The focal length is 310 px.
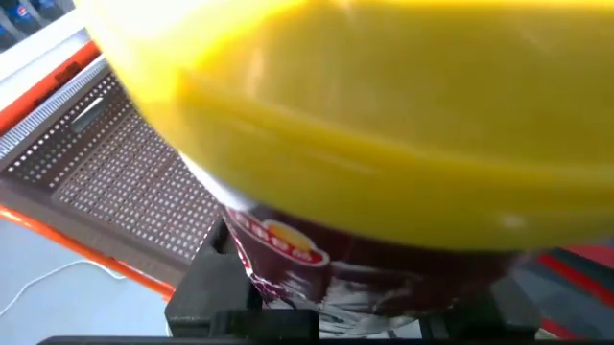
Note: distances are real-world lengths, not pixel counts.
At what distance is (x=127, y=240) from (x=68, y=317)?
40.48 inches

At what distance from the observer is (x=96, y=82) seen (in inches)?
19.77

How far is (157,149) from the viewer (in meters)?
0.502

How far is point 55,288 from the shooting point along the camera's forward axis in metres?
1.171

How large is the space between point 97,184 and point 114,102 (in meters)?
0.150

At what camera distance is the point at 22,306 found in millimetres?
1141

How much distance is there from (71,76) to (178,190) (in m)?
0.253

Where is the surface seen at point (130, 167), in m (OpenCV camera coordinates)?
(-0.269, -0.017, 0.485)

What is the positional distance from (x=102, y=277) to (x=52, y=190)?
936 mm

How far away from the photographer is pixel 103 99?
1.675ft

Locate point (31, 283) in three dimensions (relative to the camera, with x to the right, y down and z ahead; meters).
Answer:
(-1.033, 0.396, 1.179)

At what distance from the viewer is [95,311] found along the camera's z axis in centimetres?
113.2

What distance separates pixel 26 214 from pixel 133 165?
143 millimetres

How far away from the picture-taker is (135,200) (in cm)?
45.4

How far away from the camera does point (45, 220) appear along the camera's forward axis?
37.9 centimetres

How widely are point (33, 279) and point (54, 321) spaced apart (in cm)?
20.3

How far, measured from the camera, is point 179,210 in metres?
0.446

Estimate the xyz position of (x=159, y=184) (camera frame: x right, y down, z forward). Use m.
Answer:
(-0.217, 0.009, 0.468)

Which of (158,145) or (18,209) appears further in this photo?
(158,145)
